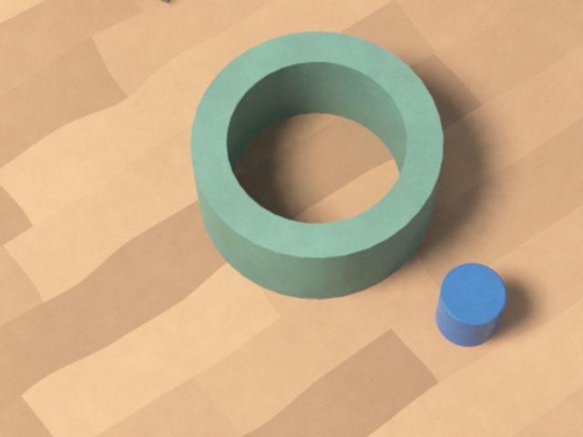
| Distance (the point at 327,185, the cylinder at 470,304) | 9 cm |
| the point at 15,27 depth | 73 cm |
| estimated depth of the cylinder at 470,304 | 64 cm |
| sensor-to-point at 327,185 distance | 69 cm |
